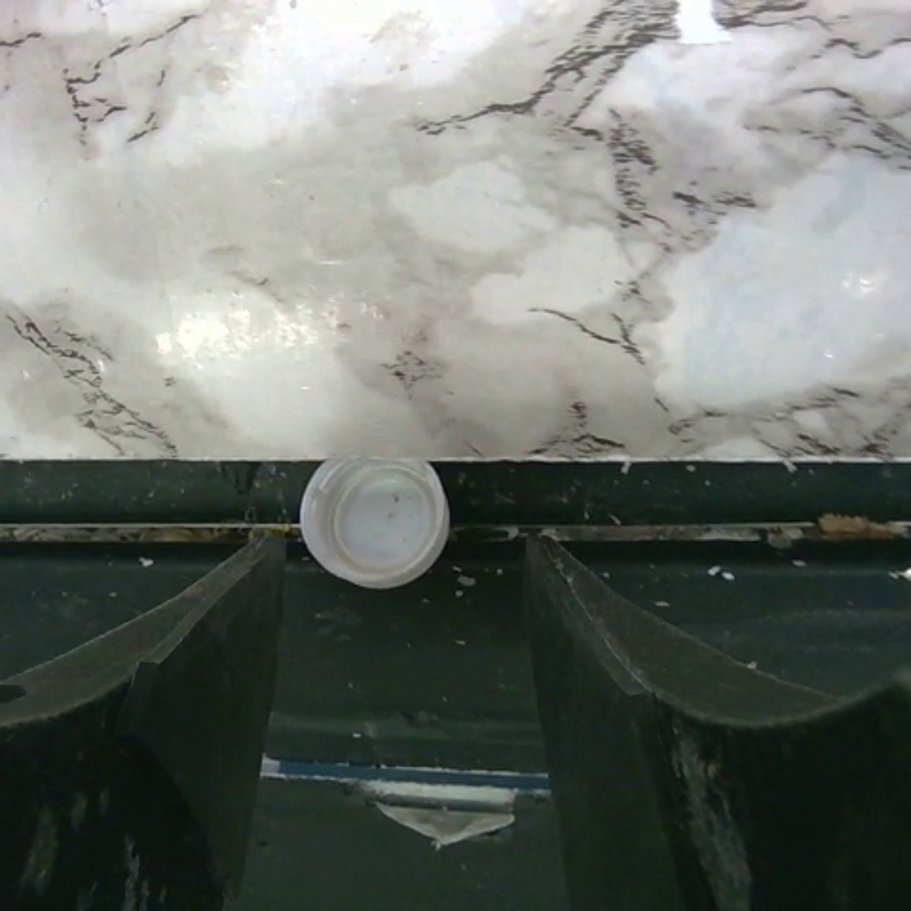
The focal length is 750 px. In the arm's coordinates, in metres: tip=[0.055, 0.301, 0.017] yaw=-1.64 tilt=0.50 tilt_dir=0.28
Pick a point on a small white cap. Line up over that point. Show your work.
Small white cap: at (374, 517)
Going straight down, the gripper lands at: (412, 539)
Gap right in the picture ≈ -0.008 m
Gap up in the picture ≈ 0.003 m
Picture right, in the arm's axes = (cos(yaw), sin(yaw)) = (cos(-1.64), sin(-1.64)) = (-0.069, -0.998)
Picture up, in the arm's axes = (-sin(yaw), cos(yaw)) = (0.998, -0.069)
Move = gap right × picture right + gap up × picture up = -0.008 × (-0.069, -0.998) + 0.003 × (0.998, -0.069) = (0.004, 0.008) m
Goal = tip + move = (0.055, 0.301) + (0.004, 0.008) = (0.059, 0.309) m
Distance to move = √(0.004² + 0.008²) = 0.009 m
Already lined up (within 0.02 m)? 0.009 < 0.02, so yes
